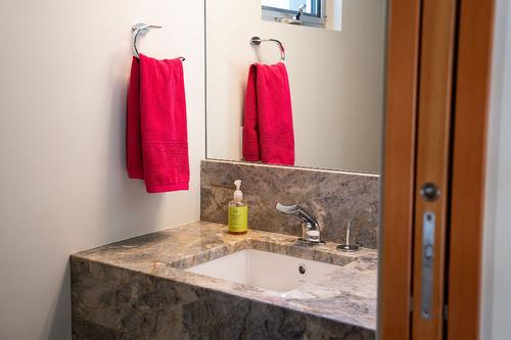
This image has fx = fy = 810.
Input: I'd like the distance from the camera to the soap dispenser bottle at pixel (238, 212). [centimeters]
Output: 260.9
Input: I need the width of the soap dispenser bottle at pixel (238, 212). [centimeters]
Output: 5.9
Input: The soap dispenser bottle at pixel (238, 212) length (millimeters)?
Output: 175
